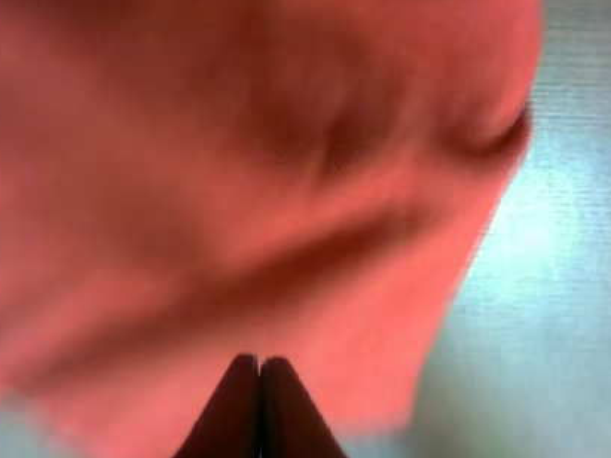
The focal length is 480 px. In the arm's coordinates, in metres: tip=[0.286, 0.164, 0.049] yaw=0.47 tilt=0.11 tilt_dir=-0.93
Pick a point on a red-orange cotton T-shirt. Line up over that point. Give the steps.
Red-orange cotton T-shirt: at (152, 161)
Where the gripper would land: (256, 212)
Error right in the picture ≈ -0.030 m
Error up in the picture ≈ 0.018 m
Picture right, in the arm's axes = (cos(yaw), sin(yaw)) = (cos(0.47), sin(0.47)) = (0.892, 0.453)
Picture up, in the arm's axes = (-sin(yaw), cos(yaw)) = (-0.453, 0.892)
Move = error right · picture right + error up · picture up = -0.030 · (0.892, 0.453) + 0.018 · (-0.453, 0.892) = (-0.035, 0.002) m
Target = tip + move = (0.286, 0.164) + (-0.035, 0.002) = (0.251, 0.166) m
Length of the move = √((-0.035)² + 0.002²) = 0.035 m
Lined up before moving (within 0.02 m)? 0.035 ≥ 0.02, so no
